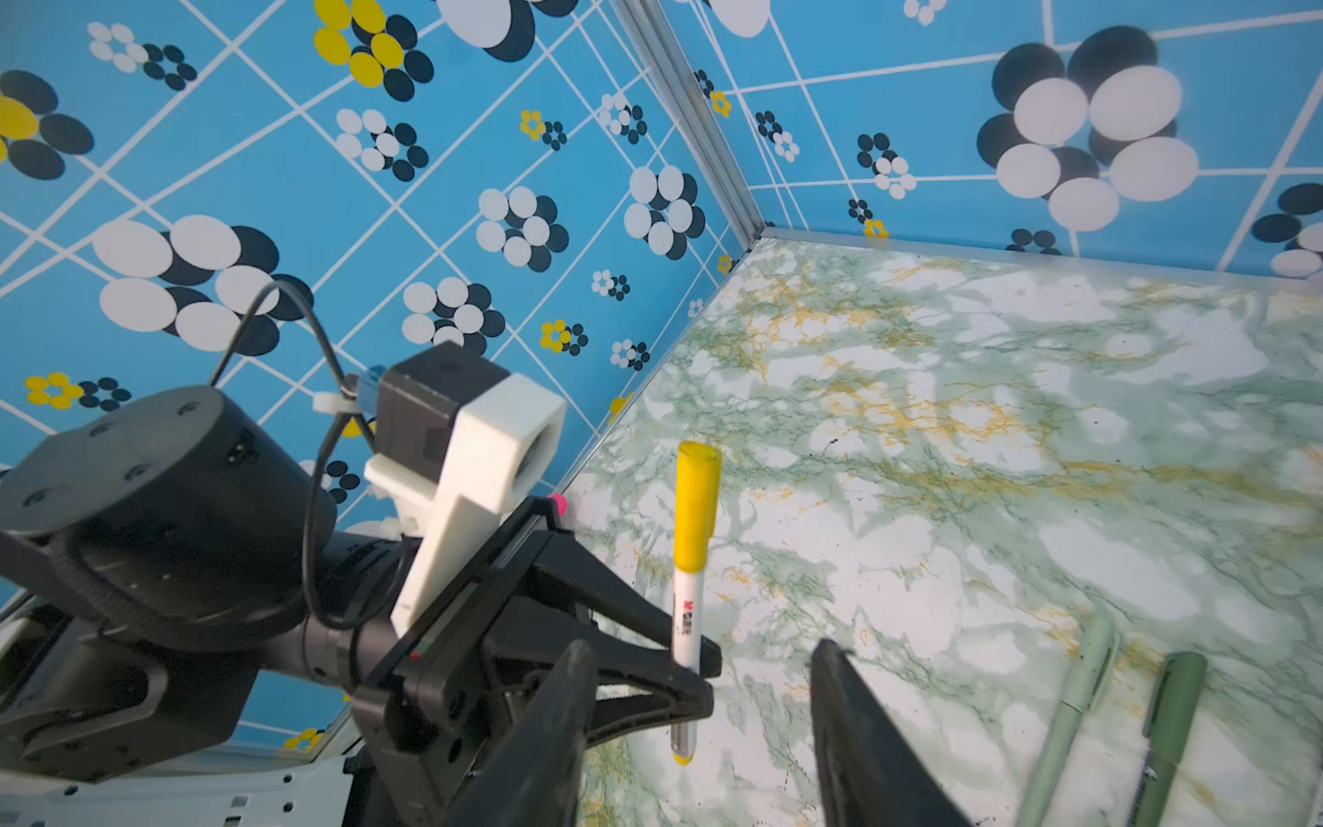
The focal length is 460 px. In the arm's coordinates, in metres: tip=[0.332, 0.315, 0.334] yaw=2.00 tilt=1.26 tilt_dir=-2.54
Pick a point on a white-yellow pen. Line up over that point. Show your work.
White-yellow pen: pixel (700, 460)
Where the gripper would land: (932, 793)
Error right in the image ≈ 0.001 m
Error up in the image ≈ 0.050 m
Image right, in the arm's axes = (cos(yaw), sin(yaw)) = (cos(2.00), sin(2.00)) = (-0.416, 0.909)
Image up, in the arm's axes = (-sin(yaw), cos(yaw)) = (-0.909, -0.416)
Move = error right × image right + error up × image up = 0.001 × (-0.416, 0.909) + 0.050 × (-0.909, -0.416) = (-0.046, -0.020) m
Target = tip + move = (0.332, 0.315) + (-0.046, -0.020) = (0.286, 0.295) m
Length of the move = √((-0.046)² + (-0.020)²) = 0.050 m
Already lined up (within 0.02 m)? 0.050 ≥ 0.02, so no
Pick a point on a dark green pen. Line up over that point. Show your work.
Dark green pen: pixel (1178, 690)
Where the gripper would land: (932, 793)
Error right in the image ≈ 0.149 m
Error up in the image ≈ 0.034 m
Image right, in the arm's axes = (cos(yaw), sin(yaw)) = (cos(2.00), sin(2.00)) = (-0.416, 0.909)
Image up, in the arm's axes = (-sin(yaw), cos(yaw)) = (-0.909, -0.416)
Move = error right × image right + error up × image up = 0.149 × (-0.416, 0.909) + 0.034 × (-0.909, -0.416) = (-0.093, 0.121) m
Target = tip + move = (0.332, 0.315) + (-0.093, 0.121) = (0.239, 0.436) m
Length of the move = √((-0.093)² + 0.121²) = 0.153 m
Already lined up (within 0.02 m)? 0.153 ≥ 0.02, so no
